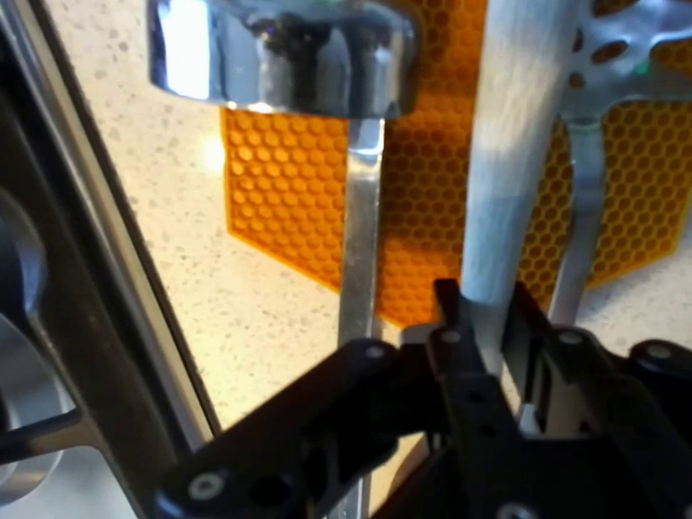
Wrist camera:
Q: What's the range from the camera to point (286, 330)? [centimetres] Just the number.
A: 21.5
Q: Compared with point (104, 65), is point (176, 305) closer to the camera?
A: no
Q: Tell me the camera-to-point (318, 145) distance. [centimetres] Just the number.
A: 17.9
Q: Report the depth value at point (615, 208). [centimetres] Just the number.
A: 18.7
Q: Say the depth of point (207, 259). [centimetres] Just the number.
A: 20.2
